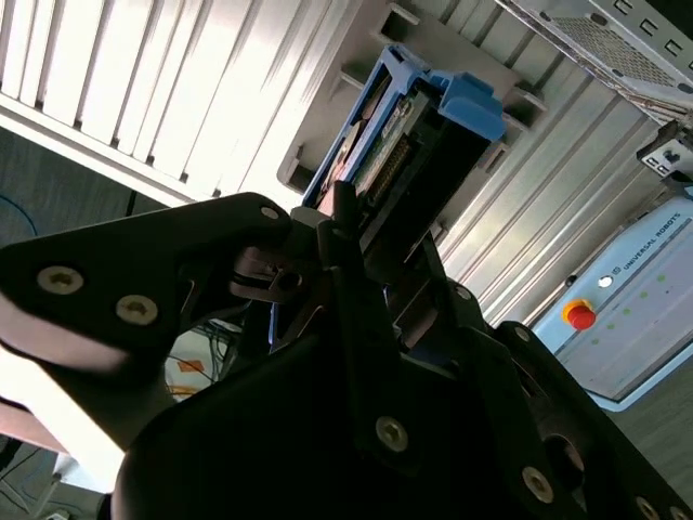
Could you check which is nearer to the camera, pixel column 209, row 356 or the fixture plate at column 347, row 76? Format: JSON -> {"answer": "fixture plate at column 347, row 76"}
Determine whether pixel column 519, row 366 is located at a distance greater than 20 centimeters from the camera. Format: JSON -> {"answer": false}
